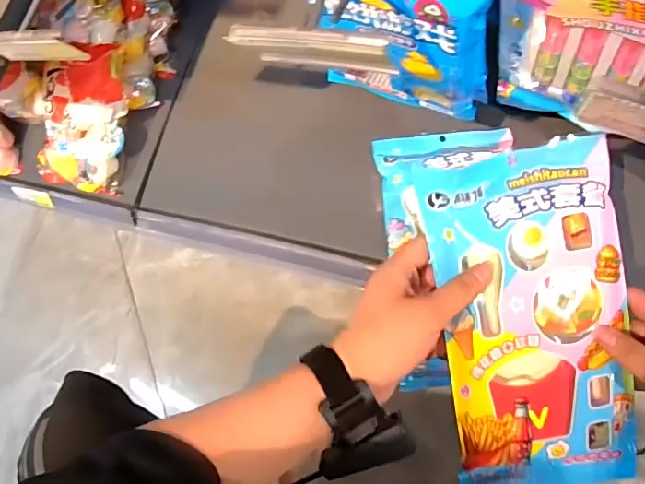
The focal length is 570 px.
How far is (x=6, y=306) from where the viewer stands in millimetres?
954

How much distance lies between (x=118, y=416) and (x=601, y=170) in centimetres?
41.4

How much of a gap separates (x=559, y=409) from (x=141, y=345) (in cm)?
66.2

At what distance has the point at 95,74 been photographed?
25.01 inches

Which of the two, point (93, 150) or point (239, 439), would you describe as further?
point (93, 150)

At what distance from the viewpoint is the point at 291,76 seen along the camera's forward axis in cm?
67.6

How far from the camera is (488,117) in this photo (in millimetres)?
610

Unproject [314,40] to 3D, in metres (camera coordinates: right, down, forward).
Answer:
(-0.001, -0.098, 0.263)

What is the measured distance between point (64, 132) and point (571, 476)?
0.68 meters

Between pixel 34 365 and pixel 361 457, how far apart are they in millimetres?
759

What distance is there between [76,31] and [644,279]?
747 mm

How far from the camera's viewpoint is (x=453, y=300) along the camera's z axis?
38.5 centimetres

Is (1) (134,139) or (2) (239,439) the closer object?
(2) (239,439)

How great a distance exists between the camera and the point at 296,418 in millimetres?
349

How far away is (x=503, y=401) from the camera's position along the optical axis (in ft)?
1.33

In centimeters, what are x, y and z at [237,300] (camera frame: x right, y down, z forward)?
(-12.8, 8.8, 84.5)

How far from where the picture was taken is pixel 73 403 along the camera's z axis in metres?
0.40

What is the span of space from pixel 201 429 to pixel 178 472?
0.04m

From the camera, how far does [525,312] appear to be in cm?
39.8

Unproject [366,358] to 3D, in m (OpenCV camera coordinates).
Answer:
(0.030, 0.077, 0.370)
